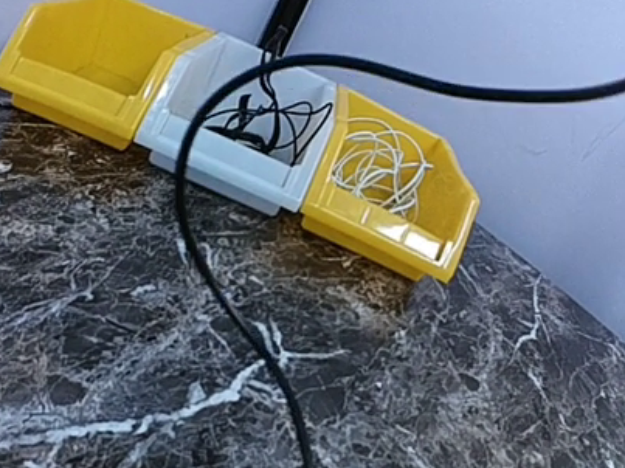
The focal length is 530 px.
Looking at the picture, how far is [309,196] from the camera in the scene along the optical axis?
35.5 cm

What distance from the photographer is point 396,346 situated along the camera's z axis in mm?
327

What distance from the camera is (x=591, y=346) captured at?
47.1 cm

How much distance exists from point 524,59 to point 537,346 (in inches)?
14.38

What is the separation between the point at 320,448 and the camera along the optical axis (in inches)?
9.14

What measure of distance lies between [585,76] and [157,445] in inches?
23.65

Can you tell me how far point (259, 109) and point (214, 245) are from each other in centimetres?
17.9

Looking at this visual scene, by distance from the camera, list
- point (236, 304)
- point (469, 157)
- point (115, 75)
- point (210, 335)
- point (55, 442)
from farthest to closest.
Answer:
point (469, 157) → point (115, 75) → point (236, 304) → point (210, 335) → point (55, 442)

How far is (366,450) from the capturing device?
243 mm

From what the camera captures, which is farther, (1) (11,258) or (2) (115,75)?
(2) (115,75)

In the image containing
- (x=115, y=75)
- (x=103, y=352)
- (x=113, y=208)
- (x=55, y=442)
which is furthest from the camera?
(x=115, y=75)

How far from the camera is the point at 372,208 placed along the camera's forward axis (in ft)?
1.21

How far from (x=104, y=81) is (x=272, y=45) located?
363 millimetres

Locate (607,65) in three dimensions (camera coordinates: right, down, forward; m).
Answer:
(0.349, -0.202, 0.545)

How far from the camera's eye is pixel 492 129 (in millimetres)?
632

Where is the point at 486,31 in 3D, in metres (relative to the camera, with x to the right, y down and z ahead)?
(0.220, -0.256, 0.618)

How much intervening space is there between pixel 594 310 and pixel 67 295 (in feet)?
2.00

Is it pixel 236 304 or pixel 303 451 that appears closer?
pixel 303 451

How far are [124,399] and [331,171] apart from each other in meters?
0.21

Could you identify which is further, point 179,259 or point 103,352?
point 179,259

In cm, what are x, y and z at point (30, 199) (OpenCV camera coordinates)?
(-16.6, -2.2, 28.3)

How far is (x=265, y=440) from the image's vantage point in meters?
0.22

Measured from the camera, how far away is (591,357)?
17.75 inches
